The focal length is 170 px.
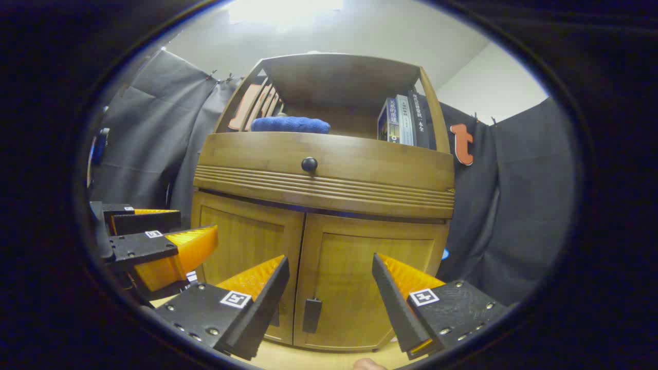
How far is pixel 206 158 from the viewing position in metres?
0.267

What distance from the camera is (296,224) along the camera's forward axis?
244 millimetres

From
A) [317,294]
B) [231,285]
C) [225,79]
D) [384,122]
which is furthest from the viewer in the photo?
[225,79]

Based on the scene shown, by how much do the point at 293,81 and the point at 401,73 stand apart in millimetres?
411

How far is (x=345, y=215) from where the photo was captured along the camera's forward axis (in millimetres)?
243

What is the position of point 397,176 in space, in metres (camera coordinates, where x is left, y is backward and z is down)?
(-0.111, -0.251, -0.023)

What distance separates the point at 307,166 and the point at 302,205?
66 mm

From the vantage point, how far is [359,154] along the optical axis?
261mm

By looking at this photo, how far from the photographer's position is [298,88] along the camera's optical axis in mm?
553

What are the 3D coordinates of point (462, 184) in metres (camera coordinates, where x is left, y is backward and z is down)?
(-0.676, -0.637, -0.027)

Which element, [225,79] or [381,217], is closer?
[381,217]

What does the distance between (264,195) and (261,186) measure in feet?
0.058

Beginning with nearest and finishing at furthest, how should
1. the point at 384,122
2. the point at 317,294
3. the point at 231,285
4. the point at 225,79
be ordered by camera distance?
the point at 231,285 < the point at 317,294 < the point at 384,122 < the point at 225,79

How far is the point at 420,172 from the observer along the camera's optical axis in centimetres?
25.1

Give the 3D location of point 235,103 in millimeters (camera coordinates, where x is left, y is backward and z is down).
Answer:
(273, -360, -283)

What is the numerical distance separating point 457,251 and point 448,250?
68 millimetres

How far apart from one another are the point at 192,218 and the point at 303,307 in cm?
29.9

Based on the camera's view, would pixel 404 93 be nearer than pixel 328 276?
No

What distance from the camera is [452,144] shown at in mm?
676

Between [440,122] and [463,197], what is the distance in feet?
1.818

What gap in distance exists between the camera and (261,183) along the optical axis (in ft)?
0.821

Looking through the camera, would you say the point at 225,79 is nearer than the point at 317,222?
No

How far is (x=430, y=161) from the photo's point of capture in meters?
0.256
